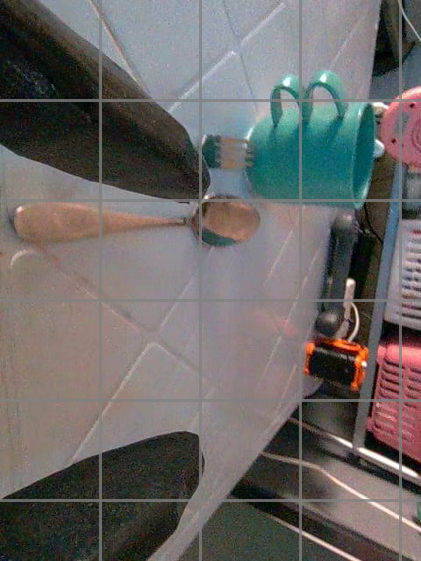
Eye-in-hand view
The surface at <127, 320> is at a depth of 218 mm.
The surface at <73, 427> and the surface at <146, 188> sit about 160 mm from each other.
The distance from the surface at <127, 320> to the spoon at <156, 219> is 65 mm.
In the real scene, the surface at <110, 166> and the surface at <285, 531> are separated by 777 mm, point to point.
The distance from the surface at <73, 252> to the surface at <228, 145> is 153 mm.
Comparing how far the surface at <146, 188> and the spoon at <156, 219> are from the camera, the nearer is the surface at <146, 188>.
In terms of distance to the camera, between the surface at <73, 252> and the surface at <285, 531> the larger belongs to the surface at <285, 531>.
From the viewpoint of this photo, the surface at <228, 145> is 271 mm away.
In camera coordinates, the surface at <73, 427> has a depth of 195 mm.
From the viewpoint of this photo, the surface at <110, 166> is 75 mm away.
